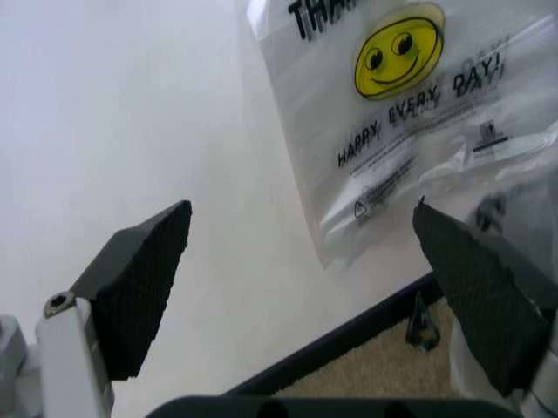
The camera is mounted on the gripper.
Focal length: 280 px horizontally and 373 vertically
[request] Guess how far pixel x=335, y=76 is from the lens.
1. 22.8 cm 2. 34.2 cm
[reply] 2. 34.2 cm
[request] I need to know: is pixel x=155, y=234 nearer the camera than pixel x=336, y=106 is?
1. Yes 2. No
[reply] 1. Yes
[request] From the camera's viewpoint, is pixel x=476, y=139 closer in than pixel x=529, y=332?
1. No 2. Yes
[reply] 1. No
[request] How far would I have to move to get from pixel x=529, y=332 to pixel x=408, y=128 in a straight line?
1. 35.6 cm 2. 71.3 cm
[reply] 1. 35.6 cm
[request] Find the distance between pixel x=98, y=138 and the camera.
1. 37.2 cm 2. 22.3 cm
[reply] 1. 37.2 cm
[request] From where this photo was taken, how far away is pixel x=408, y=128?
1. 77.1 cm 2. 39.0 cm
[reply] 2. 39.0 cm
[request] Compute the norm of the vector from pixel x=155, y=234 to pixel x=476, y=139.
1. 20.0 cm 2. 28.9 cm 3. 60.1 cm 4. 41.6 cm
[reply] 4. 41.6 cm
